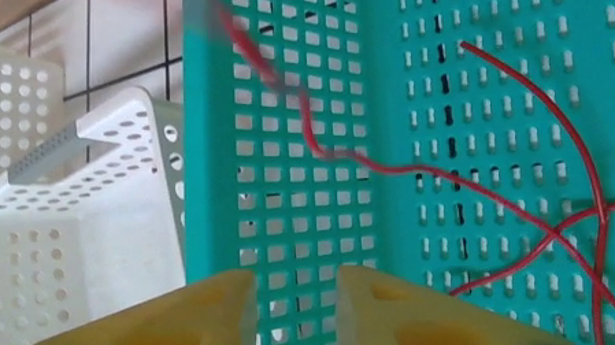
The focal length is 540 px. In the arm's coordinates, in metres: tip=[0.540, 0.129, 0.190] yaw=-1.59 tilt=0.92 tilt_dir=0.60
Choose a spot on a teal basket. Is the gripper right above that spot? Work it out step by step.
Teal basket: at (206, 36)
Where the gripper would land: (541, 254)
Gap right in the picture ≈ -0.091 m
Gap up in the picture ≈ 0.087 m
Picture right, in the arm's axes = (cos(yaw), sin(yaw)) = (cos(-1.59), sin(-1.59)) = (-0.019, -1.000)
Picture up, in the arm's axes = (-sin(yaw), cos(yaw)) = (1.000, -0.019)
Move = gap right × picture right + gap up × picture up = -0.091 × (-0.019, -1.000) + 0.087 × (1.000, -0.019) = (0.089, 0.089) m
New position = tip + move = (0.540, 0.129) + (0.089, 0.089) = (0.629, 0.218) m
Length of the move = √(0.089² + 0.089²) = 0.126 m
Lined up (within 0.02 m)? 0.126 ≥ 0.02, so no
